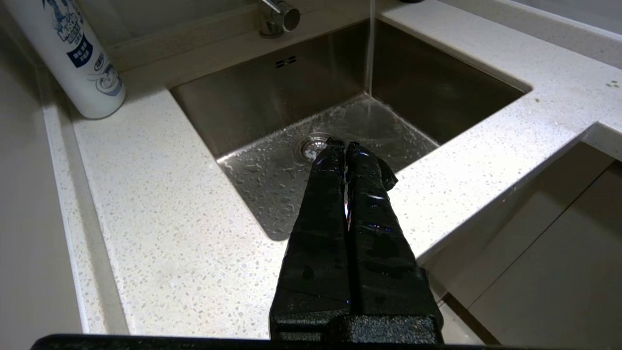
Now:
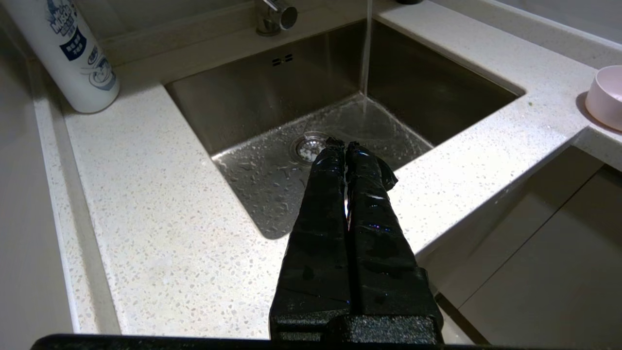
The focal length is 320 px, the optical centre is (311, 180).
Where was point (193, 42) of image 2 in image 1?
[197, 46]
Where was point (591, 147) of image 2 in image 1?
[601, 142]
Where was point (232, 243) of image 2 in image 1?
[238, 245]
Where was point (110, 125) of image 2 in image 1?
[117, 130]
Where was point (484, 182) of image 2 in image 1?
[490, 180]
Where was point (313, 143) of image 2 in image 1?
[318, 144]
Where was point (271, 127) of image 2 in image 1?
[276, 128]
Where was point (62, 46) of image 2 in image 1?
[69, 54]
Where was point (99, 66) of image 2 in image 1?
[105, 72]
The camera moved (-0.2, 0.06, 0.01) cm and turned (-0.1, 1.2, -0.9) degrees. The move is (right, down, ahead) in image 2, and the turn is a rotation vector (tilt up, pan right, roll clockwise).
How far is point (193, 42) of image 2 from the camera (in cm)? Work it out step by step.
Same point in image 1: (197, 46)
Lens distortion: small
Without the rotation = (197, 46) rotated by (0.1, -1.2, 0.9) degrees = (191, 42)
Parallax in x = 191 - 193 = -2 px, too small to triangulate
Depth ≈ 64.1 cm
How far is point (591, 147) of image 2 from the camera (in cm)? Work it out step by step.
Same point in image 1: (601, 142)
Lens distortion: small
Without the rotation = (601, 142) rotated by (0.1, -1.2, 0.9) degrees = (590, 147)
Parallax in x = 590 - 591 = -1 px, too small to triangulate
Depth ≈ 47.9 cm
